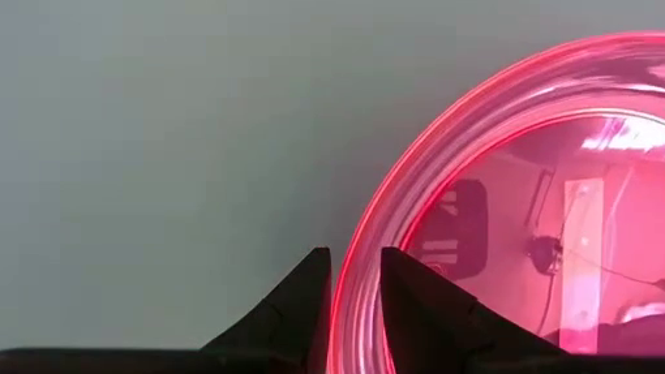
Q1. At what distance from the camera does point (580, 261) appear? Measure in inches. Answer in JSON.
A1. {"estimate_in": 5.6}

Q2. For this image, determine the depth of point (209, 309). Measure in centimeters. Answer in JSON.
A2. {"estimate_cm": 12.5}

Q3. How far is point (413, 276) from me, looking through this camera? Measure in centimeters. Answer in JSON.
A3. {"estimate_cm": 8.6}

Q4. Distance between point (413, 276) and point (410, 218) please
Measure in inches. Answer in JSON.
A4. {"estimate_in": 1.8}

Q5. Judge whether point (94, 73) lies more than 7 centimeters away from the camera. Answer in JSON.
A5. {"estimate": true}

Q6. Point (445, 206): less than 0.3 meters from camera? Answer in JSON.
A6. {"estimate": true}

